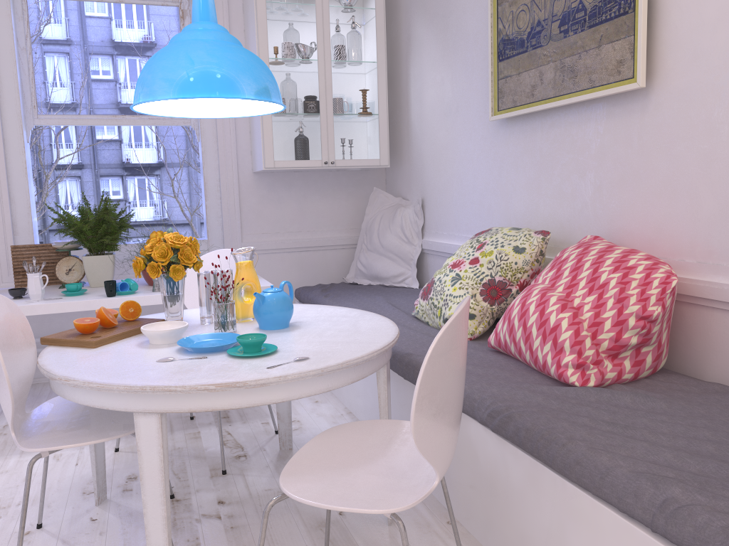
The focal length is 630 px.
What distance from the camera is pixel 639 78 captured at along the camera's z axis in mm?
2084

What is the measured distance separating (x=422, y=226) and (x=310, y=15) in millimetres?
1441

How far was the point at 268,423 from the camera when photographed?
9.91 ft

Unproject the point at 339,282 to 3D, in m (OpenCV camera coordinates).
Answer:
(-0.17, 0.07, 4.46)

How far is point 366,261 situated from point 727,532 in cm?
313

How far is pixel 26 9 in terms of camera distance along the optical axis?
3.77m

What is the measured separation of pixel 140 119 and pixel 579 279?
3.08m

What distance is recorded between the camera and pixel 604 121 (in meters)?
2.35

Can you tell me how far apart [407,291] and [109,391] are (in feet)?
7.79

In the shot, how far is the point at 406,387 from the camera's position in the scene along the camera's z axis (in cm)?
242

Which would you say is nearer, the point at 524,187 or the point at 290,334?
the point at 290,334

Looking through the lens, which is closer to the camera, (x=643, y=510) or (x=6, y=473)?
(x=643, y=510)

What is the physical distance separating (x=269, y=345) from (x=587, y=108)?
5.02ft

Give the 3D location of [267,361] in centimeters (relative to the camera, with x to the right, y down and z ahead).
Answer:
(-27, 24, 174)

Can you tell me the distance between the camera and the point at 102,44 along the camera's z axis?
393 cm

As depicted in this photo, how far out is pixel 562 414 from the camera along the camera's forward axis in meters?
1.65

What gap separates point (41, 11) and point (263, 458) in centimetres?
304

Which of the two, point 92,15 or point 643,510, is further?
point 92,15

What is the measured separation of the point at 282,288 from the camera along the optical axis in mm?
2210

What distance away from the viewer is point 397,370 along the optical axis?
236 centimetres

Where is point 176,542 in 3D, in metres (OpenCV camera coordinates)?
(-0.60, 0.86, 2.01)

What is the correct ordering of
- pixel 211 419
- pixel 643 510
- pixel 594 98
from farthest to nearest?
pixel 211 419 > pixel 594 98 > pixel 643 510

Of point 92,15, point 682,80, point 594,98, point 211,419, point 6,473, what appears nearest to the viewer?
point 682,80
